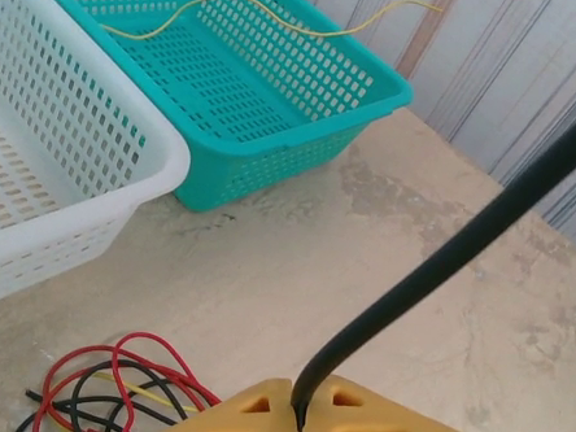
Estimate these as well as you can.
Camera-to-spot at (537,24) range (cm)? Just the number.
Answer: 61.8
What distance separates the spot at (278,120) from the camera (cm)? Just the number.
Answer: 56.4
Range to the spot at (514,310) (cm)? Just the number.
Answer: 48.5
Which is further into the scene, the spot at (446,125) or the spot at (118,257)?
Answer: spot at (446,125)
